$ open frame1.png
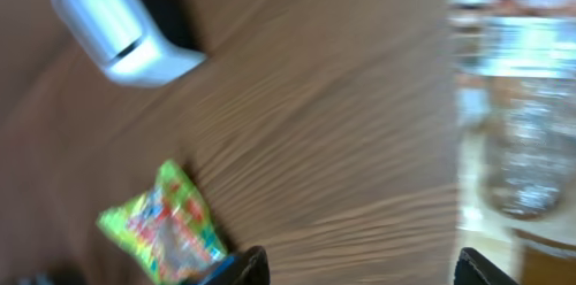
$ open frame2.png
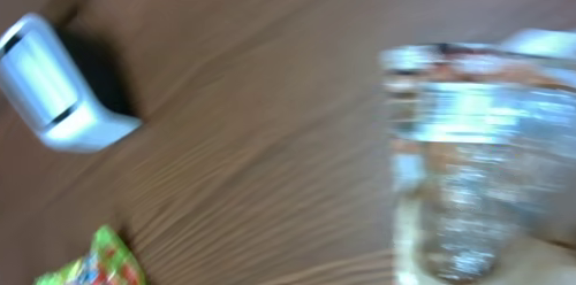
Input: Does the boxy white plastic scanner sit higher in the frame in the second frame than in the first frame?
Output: no
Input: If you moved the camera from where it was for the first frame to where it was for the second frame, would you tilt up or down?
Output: up
